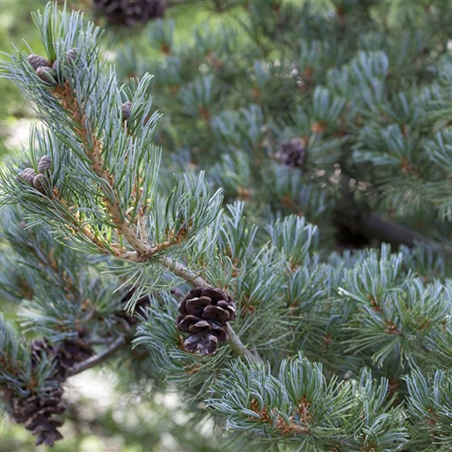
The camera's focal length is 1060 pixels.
am i right that the dried cone on branch @ x=205, y=318 is further from camera than the bare twig @ x=98, y=356
No.
From the camera's point of view, is the thick branch @ x=132, y=229 or the cluster of pine cones @ x=53, y=391 farther away?
The cluster of pine cones.
How far off is pixel x=170, y=118 from whoever took this picture?
56.3 in.
What's the depth to pixel x=440, y=20?
56.7 in.
Depth estimate for pixel x=343, y=92, please.
50.8 in.
